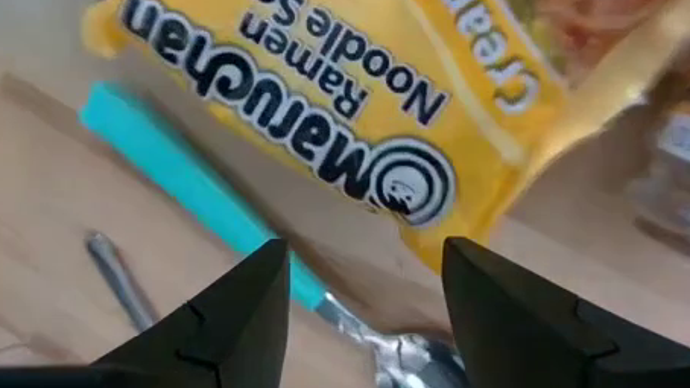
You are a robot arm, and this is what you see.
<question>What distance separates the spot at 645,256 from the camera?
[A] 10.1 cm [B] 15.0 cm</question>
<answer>[B] 15.0 cm</answer>
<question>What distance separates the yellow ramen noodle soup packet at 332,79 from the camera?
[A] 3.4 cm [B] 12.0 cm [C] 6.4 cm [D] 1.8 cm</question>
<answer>[B] 12.0 cm</answer>
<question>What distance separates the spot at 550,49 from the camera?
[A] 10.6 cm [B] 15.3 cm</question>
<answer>[A] 10.6 cm</answer>
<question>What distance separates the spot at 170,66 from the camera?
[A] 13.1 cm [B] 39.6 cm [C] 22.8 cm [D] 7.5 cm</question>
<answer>[A] 13.1 cm</answer>
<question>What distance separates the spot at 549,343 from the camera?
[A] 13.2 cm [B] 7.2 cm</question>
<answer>[B] 7.2 cm</answer>
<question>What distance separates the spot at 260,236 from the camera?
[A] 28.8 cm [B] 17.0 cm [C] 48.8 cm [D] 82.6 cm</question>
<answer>[B] 17.0 cm</answer>
